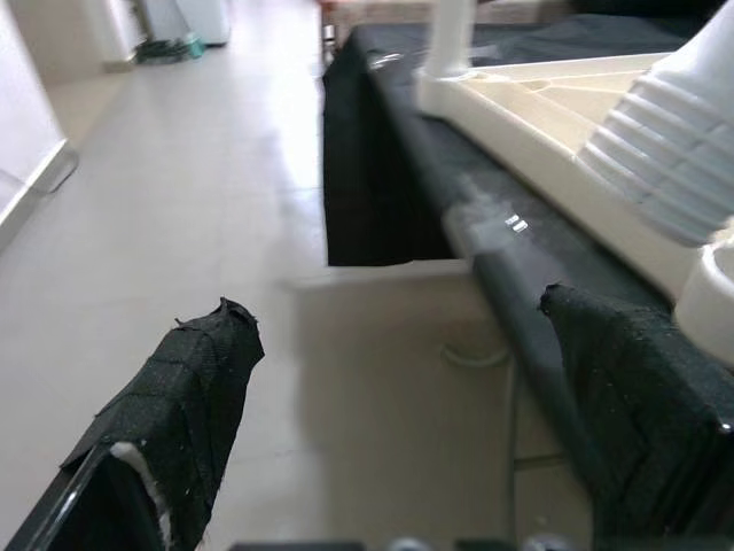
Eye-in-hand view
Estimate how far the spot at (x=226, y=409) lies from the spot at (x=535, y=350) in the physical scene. 22.4 centimetres
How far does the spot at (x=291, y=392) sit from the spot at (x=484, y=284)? 78.7 centimetres
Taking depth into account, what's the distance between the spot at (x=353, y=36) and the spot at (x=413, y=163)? 50.5 centimetres
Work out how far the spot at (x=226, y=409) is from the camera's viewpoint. 8.3 centimetres
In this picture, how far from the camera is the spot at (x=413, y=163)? 50.6 centimetres
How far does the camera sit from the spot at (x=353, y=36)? 87.7 centimetres
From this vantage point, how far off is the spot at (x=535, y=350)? 27.0 centimetres
